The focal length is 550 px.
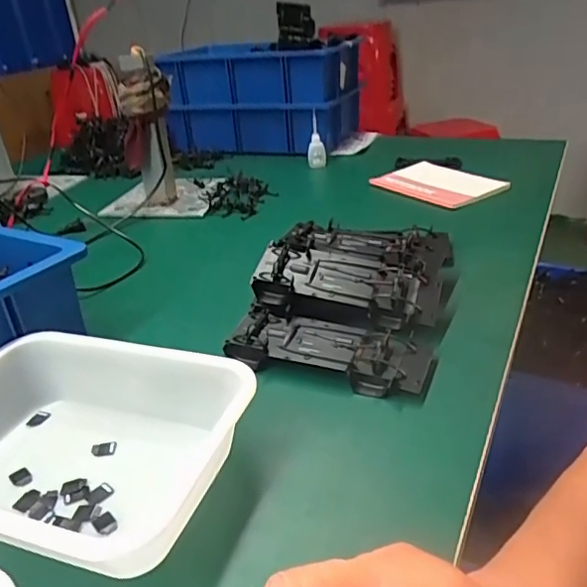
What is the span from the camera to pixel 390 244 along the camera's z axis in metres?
0.653

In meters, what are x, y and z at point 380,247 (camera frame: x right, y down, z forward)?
(0.103, -0.055, 0.652)

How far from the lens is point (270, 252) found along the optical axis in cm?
61.8

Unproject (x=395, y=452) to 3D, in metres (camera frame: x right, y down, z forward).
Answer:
(0.081, 0.127, 0.440)

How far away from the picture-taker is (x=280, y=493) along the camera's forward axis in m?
0.406

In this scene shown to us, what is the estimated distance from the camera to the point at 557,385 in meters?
1.125

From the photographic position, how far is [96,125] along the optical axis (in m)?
1.317

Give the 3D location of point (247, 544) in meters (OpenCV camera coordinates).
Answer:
(-0.031, 0.169, 0.371)

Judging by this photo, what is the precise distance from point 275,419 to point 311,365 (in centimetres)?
6.9

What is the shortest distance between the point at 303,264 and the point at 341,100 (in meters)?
0.755

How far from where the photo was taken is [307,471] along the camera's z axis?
42.2 centimetres

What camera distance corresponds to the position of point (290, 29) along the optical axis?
1110mm

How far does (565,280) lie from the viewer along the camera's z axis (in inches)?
59.40

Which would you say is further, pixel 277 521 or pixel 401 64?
pixel 401 64

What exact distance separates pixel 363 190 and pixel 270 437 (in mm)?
911

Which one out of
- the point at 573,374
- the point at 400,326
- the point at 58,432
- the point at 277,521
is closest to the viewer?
the point at 277,521

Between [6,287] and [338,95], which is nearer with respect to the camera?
[6,287]

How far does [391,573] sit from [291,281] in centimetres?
42.2

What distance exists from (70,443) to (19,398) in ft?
0.242

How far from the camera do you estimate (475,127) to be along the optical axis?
2336mm

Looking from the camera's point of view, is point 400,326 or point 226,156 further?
point 226,156

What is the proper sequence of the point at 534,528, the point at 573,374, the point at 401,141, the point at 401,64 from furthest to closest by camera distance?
the point at 401,64, the point at 401,141, the point at 573,374, the point at 534,528

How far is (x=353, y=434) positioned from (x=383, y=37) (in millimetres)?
2333
